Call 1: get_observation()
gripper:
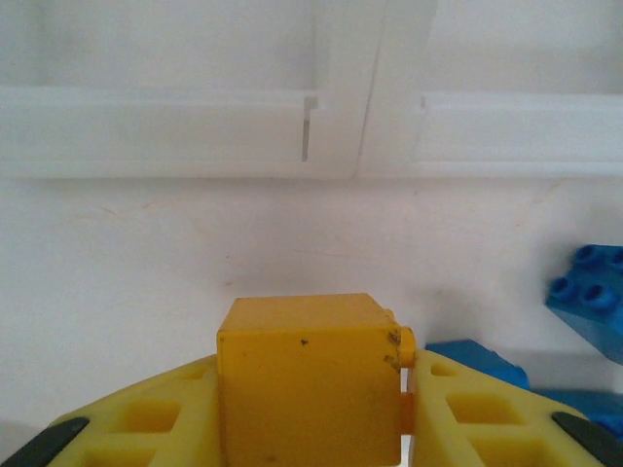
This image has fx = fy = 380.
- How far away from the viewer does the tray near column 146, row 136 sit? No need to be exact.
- 106 millimetres
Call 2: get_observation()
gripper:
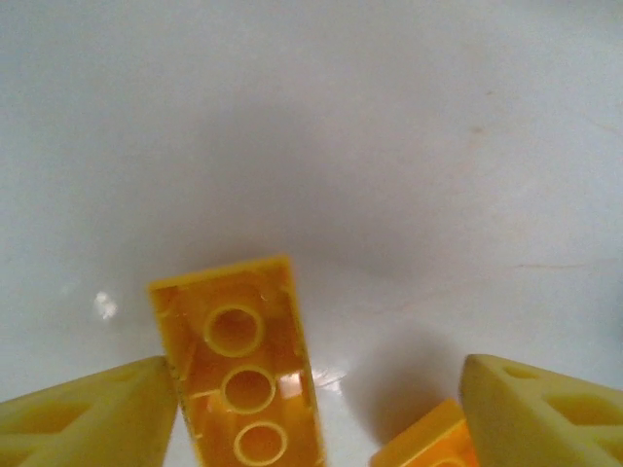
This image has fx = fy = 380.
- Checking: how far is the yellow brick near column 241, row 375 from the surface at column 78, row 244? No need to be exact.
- 55 millimetres
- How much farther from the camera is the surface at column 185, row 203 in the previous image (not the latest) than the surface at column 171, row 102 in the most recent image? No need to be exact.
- 50 millimetres
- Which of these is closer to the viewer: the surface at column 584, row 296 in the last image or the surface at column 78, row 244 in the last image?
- The surface at column 78, row 244 in the last image
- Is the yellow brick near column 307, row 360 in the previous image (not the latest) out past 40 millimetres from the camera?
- Yes
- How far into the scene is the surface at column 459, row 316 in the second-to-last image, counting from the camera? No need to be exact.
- 152 millimetres
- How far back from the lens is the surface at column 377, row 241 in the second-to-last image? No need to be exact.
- 149 millimetres
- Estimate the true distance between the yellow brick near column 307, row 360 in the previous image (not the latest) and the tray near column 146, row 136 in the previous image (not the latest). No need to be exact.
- 75 millimetres
